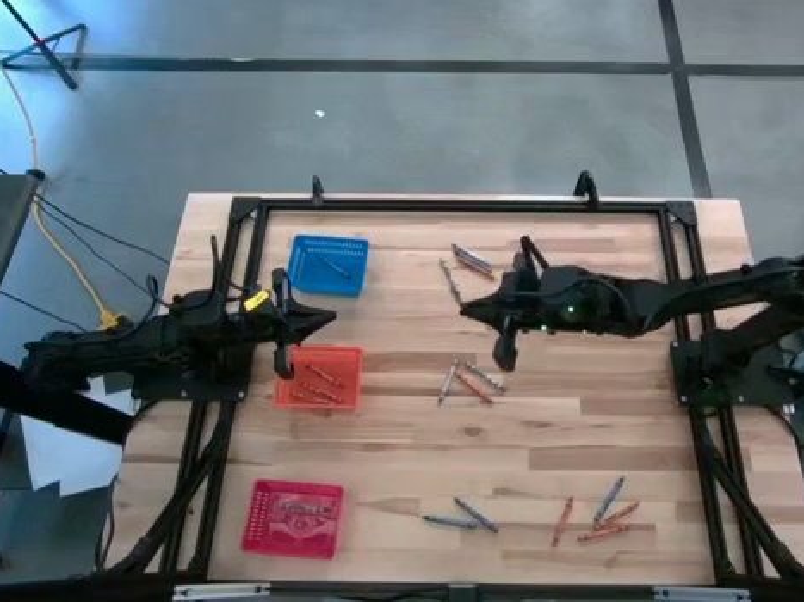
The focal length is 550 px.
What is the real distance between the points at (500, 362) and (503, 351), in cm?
1.7
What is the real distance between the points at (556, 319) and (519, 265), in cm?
10.7
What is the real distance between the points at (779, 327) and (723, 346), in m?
0.13
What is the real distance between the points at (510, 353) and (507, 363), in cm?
1.6
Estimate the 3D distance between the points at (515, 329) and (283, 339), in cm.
36.6
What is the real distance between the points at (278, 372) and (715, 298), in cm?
62.2
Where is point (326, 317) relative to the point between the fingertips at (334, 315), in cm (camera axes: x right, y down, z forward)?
-1.2, 0.2, -1.0
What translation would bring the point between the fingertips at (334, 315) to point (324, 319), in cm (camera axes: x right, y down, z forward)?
-1.4, 0.5, -1.2
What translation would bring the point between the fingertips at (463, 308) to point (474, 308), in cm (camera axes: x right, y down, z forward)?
1.6, -0.1, -1.9
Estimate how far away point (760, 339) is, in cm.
81.2
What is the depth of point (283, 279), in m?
0.90
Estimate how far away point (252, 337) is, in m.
0.87
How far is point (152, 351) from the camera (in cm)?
84.5
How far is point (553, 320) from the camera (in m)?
0.78
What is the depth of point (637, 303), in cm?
74.0
